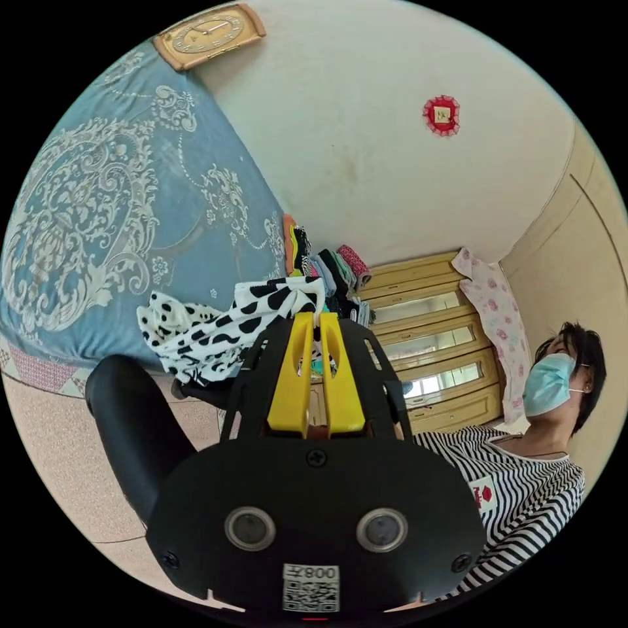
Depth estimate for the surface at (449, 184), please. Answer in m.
1.20 m.
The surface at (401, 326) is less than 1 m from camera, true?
No
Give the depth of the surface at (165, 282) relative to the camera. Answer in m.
Depth: 0.36 m.
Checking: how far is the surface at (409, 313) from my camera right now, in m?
Estimated at 2.25 m.
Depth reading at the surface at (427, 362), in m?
That's 2.04 m.
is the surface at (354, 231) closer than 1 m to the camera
No
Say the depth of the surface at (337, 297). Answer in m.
Estimated at 1.83 m.
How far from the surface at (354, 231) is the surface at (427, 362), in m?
approx 1.80 m
